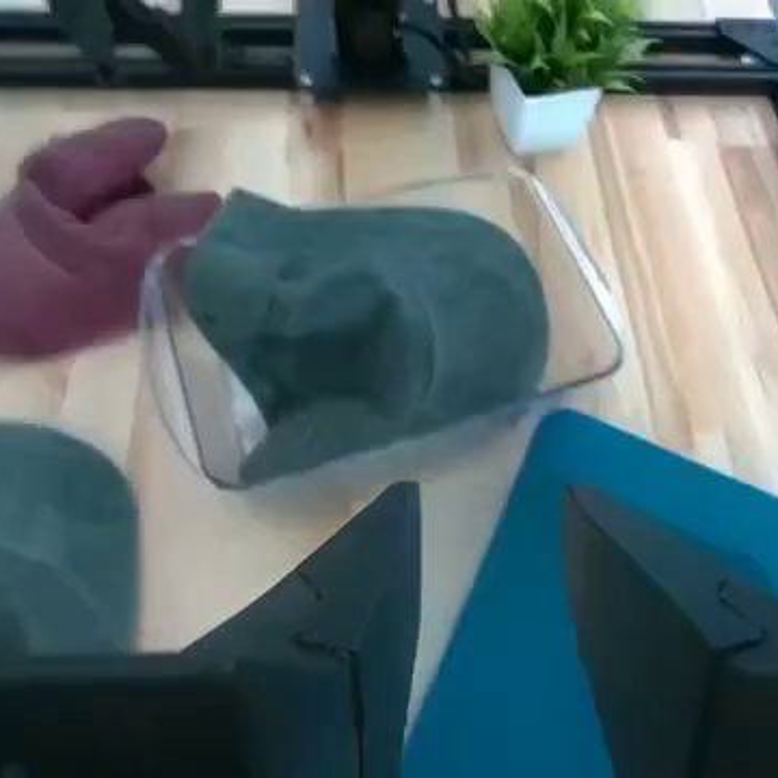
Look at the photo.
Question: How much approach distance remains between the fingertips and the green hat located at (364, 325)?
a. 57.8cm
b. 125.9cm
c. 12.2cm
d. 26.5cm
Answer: d.

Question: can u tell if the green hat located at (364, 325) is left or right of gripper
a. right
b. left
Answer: b.

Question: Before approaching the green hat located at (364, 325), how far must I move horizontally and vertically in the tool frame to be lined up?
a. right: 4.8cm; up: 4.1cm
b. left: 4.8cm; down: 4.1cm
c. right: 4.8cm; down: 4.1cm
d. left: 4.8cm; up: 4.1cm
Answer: b.

